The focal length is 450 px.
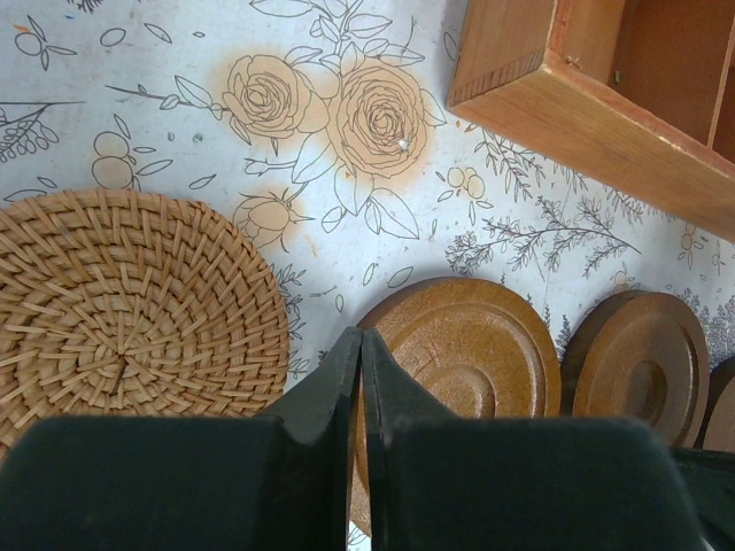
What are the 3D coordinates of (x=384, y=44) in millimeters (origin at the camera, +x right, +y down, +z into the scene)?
(5, -85, 158)

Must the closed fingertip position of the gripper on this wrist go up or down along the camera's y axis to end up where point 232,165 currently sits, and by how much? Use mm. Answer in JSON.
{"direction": "up", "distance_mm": 55}

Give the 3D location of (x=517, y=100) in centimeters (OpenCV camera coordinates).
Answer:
(5.0, -6.1, 15.0)

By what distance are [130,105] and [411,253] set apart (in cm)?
10.3

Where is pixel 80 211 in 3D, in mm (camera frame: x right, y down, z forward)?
(-76, -18, 117)

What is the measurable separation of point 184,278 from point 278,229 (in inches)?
1.33

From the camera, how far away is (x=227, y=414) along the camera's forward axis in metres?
0.139

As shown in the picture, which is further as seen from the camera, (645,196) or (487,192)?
(645,196)

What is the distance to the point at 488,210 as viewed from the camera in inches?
7.26

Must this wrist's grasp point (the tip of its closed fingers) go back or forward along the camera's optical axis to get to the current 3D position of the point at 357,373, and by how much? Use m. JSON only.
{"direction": "back", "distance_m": 0.044}

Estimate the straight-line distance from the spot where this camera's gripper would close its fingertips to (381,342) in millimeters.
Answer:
23

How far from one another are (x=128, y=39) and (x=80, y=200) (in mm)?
48

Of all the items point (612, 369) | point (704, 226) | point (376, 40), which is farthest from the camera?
point (704, 226)

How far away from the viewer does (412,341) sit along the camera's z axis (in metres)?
0.162

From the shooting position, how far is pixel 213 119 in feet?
0.446

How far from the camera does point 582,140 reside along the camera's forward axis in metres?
0.169

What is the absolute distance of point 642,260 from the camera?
23.0 cm

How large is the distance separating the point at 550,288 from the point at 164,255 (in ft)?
0.527

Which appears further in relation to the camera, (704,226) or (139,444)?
(704,226)

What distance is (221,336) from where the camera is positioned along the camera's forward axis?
0.137 meters

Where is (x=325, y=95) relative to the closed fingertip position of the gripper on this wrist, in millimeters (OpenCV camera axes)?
(-11, -81, 1)

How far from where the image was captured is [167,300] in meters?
0.130

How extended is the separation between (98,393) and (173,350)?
0.022m

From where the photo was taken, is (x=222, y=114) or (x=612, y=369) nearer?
(x=222, y=114)

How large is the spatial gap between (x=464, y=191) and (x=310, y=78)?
0.237 feet

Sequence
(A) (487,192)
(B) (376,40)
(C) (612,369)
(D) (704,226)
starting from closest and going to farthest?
(B) (376,40) < (A) (487,192) < (C) (612,369) < (D) (704,226)

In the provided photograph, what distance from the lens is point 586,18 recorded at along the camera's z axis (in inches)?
7.61
